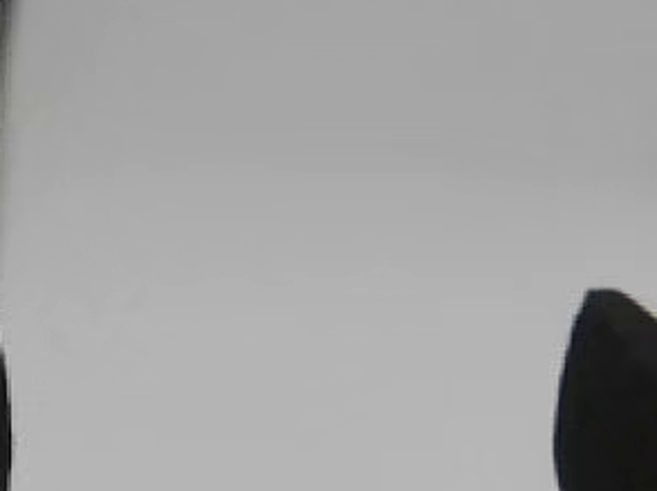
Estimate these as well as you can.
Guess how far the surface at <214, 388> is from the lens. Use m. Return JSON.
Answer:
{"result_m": 0.370}
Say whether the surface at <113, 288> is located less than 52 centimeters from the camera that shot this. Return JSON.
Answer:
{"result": true}
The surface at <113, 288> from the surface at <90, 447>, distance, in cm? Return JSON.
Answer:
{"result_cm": 5.8}
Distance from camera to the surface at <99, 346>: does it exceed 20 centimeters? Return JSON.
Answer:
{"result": true}
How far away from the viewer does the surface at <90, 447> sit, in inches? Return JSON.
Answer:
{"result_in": 14.0}
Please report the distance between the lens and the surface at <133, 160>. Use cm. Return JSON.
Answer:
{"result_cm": 41.5}
